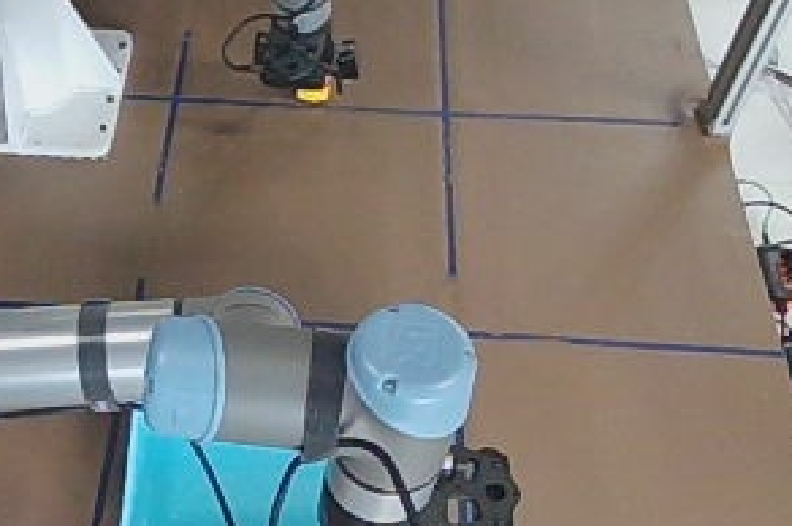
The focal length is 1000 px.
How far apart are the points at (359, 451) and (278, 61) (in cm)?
82.8
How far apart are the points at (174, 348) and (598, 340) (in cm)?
79.2
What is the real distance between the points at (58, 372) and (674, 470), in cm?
74.6
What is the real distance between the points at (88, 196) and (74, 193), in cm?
2.0
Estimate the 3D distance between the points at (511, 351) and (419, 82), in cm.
49.9
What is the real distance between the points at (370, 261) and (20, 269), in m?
0.45
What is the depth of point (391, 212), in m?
1.35
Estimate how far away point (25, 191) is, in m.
1.38
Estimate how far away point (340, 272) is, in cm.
129.6
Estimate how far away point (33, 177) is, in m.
1.39
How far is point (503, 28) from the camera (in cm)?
157.9
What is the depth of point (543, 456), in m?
1.14
